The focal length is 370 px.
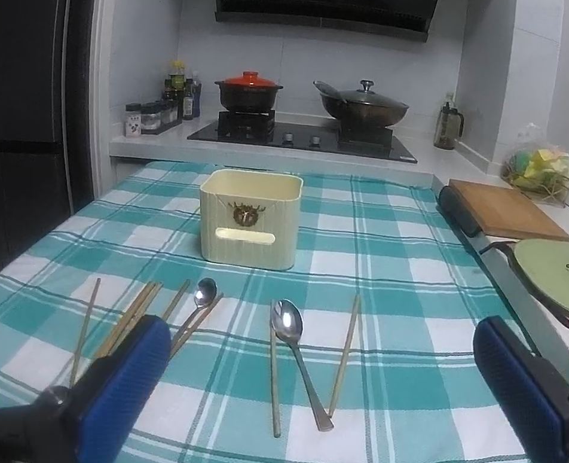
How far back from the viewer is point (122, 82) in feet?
3.539

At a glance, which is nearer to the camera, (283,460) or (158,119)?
(283,460)

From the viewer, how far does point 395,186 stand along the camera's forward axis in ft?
3.342

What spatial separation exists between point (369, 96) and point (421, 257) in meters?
0.718

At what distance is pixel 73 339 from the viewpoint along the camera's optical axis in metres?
0.405

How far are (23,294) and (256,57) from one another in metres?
1.336

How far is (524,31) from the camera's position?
84.7 centimetres

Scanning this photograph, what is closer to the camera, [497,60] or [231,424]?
[231,424]

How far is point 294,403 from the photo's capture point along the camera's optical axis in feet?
1.192

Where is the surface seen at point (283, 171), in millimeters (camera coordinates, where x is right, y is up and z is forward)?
(-5, 174, 1058)

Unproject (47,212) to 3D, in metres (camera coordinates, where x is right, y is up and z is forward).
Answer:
(-0.880, 0.054, 1.152)

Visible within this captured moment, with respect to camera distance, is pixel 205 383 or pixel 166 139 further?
pixel 166 139

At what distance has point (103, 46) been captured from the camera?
2.980ft

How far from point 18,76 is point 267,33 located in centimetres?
103.0

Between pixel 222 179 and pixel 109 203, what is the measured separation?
330 mm

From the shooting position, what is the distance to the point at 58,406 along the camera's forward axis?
6.8 cm

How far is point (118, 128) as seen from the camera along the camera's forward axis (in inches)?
43.84
